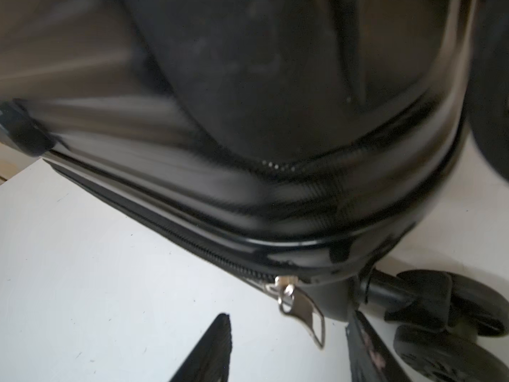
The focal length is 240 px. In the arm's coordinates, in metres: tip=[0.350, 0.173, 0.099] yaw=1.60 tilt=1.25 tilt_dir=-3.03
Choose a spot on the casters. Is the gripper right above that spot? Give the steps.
Casters: at (456, 314)
Where the gripper would land: (314, 373)
Error right in the picture ≈ 0.081 m
Error up in the picture ≈ 0.016 m
Picture right, in the arm's axes = (cos(yaw), sin(yaw)) = (cos(1.60), sin(1.60)) = (-0.029, 1.000)
Picture up, in the arm's axes = (-sin(yaw), cos(yaw)) = (-1.000, -0.029)
Move = error right × picture right + error up × picture up = 0.081 × (-0.029, 1.000) + 0.016 × (-1.000, -0.029) = (-0.018, 0.081) m
Target = tip + move = (0.350, 0.173) + (-0.018, 0.081) = (0.332, 0.254) m
Length of the move = √((-0.018)² + 0.081²) = 0.083 m
Lined up (within 0.02 m)? 0.083 ≥ 0.02, so no
